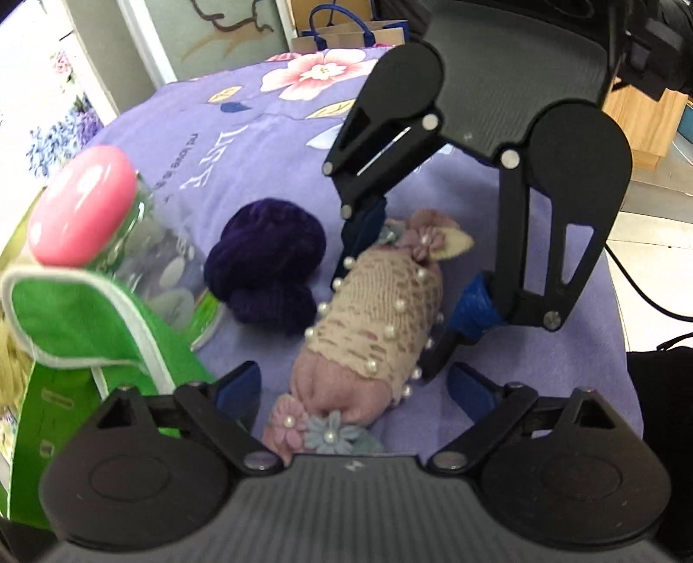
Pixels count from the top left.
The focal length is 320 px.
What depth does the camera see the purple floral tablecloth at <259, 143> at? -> 28.8 centimetres
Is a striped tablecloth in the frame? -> No
